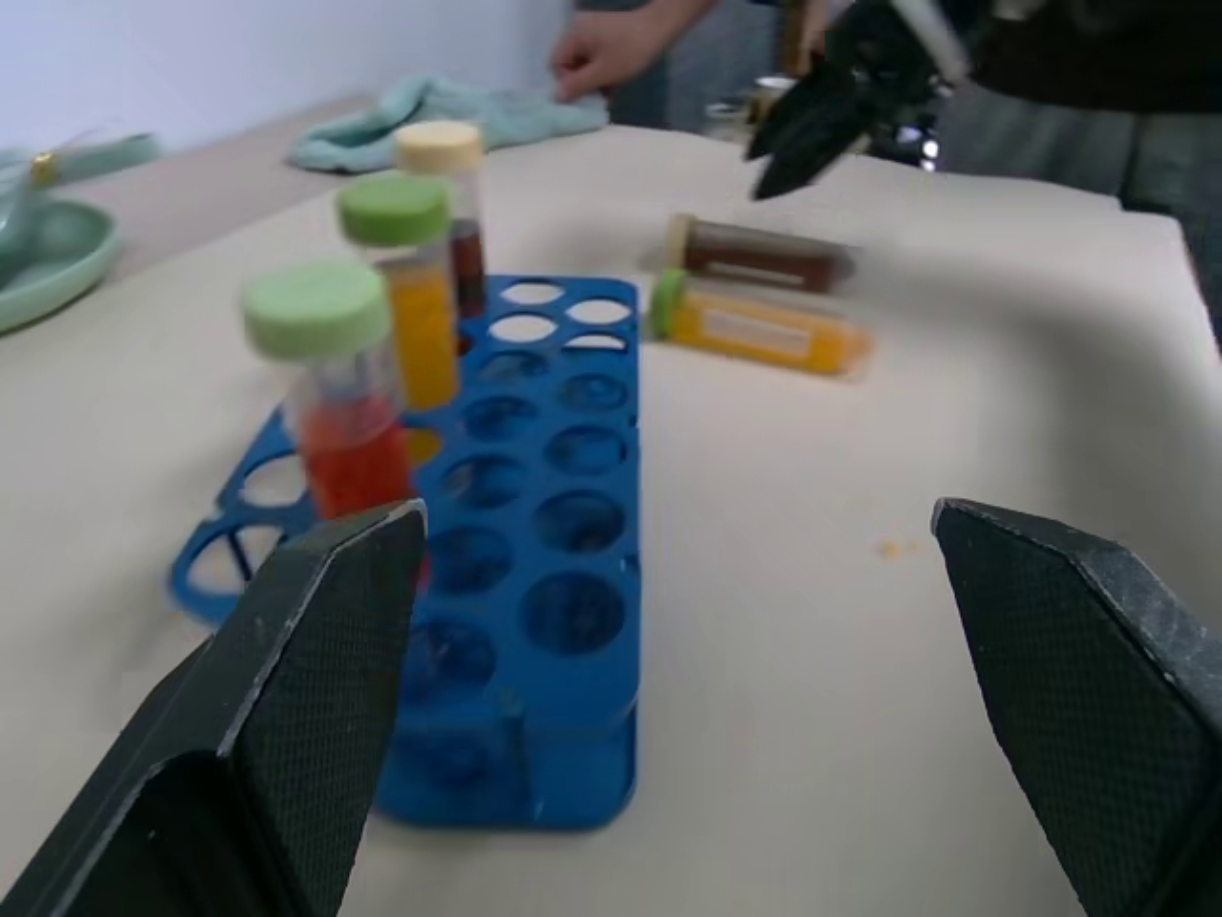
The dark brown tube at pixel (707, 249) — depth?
44.6 cm.

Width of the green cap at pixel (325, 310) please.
3.1 cm.

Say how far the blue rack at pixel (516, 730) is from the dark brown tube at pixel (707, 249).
34.0 cm.

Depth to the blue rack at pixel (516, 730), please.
17.2 cm.

